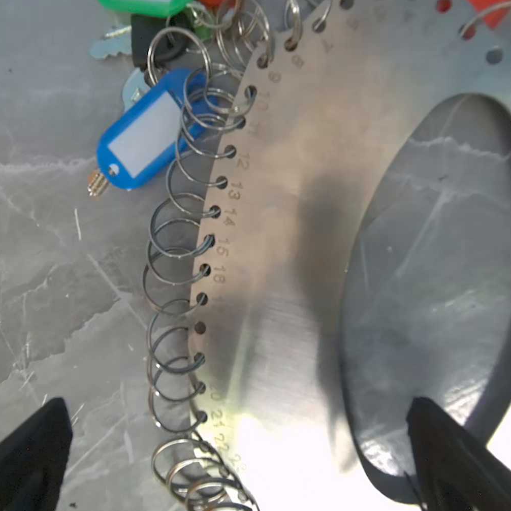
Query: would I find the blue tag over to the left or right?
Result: left
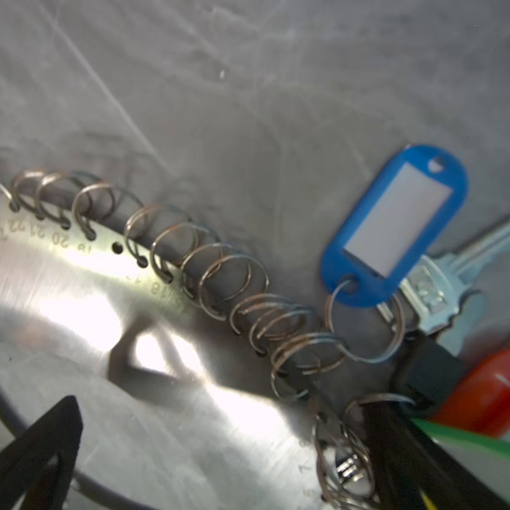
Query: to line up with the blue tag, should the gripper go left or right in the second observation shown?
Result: right
